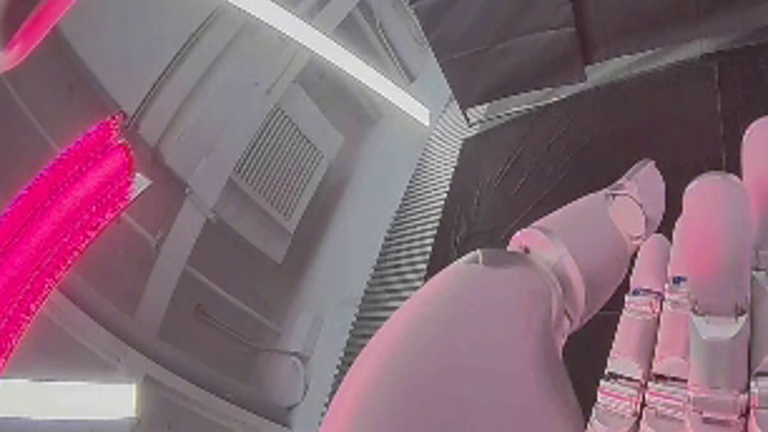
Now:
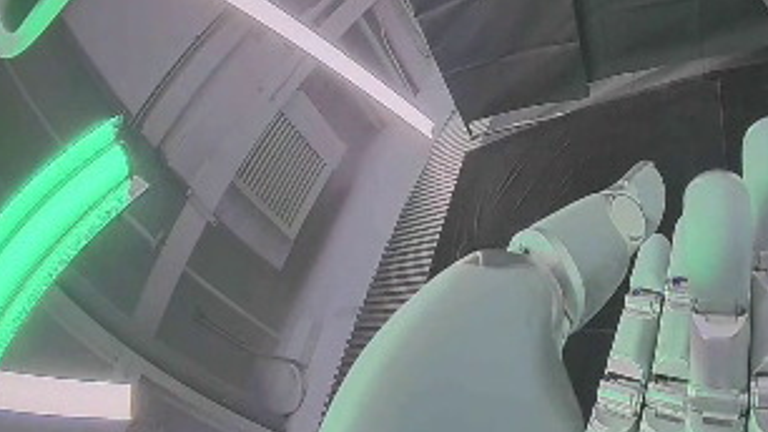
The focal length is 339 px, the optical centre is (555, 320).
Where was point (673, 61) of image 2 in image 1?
[670, 43]
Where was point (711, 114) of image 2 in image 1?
[708, 95]
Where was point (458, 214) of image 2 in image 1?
[457, 201]
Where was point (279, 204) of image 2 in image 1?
[278, 198]
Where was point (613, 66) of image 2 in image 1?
[610, 49]
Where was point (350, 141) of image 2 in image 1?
[347, 132]
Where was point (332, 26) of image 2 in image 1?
[327, 17]
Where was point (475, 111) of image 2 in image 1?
[472, 98]
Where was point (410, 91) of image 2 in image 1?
[406, 80]
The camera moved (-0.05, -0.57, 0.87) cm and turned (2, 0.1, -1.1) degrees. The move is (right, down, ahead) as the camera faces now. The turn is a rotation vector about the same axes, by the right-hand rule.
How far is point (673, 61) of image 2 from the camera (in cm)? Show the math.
Same point in image 1: (670, 43)
Lens distortion: too large to triangulate
Estimated depth ~ 103.6 cm
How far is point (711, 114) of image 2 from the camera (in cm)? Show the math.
Same point in image 1: (708, 95)
Lens distortion: too large to triangulate
Estimated depth ~ 91.3 cm
